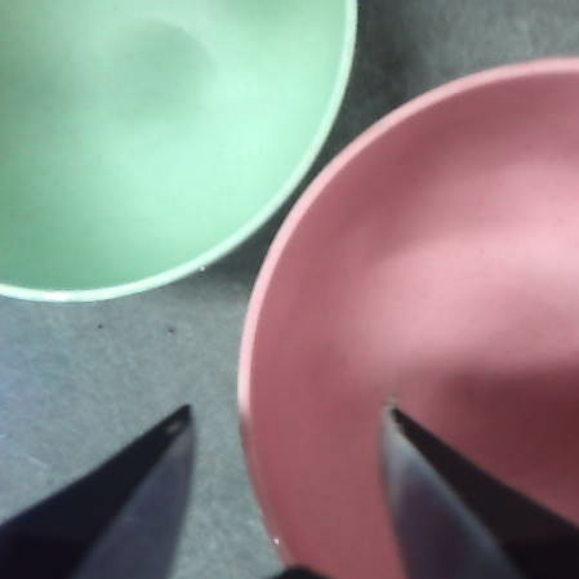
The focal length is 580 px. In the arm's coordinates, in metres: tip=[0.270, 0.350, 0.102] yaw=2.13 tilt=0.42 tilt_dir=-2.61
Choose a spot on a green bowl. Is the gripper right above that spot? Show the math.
Green bowl: pixel (74, 148)
Spot straight below the gripper: (286, 411)
Offset right in the picture ≈ -0.077 m
Offset up in the picture ≈ 0.086 m
Picture right, in the arm's axes = (cos(yaw), sin(yaw)) = (cos(2.13), sin(2.13)) = (-0.531, 0.848)
Picture up, in the arm's axes = (-sin(yaw), cos(yaw)) = (-0.848, -0.531)
Move = offset right · picture right + offset up · picture up = -0.077 · (-0.531, 0.848) + 0.086 · (-0.848, -0.531) = (-0.032, -0.111) m
New position = tip + move = (0.270, 0.350) + (-0.032, -0.111) = (0.238, 0.239) m
Length of the move = √((-0.032)² + (-0.111)²) = 0.116 m
Lined up (within 0.02 m)? 0.116 ≥ 0.02, so no
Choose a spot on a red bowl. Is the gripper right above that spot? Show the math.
Red bowl: pixel (482, 264)
Spot straight below the gripper: (286, 411)
Offset right in the picture ≈ 0.069 m
Offset up in the picture ≈ 0.046 m
Picture right, in the arm's axes = (cos(yaw), sin(yaw)) = (cos(2.13), sin(2.13)) = (-0.531, 0.848)
Picture up, in the arm's axes = (-sin(yaw), cos(yaw)) = (-0.848, -0.531)
Move = offset right · picture right + offset up · picture up = 0.069 · (-0.531, 0.848) + 0.046 · (-0.848, -0.531) = (-0.076, 0.034) m
New position = tip + move = (0.270, 0.350) + (-0.076, 0.034) = (0.194, 0.384) m
Length of the move = √((-0.076)² + 0.034²) = 0.083 m
Lined up (within 0.02 m)? 0.083 ≥ 0.02, so no
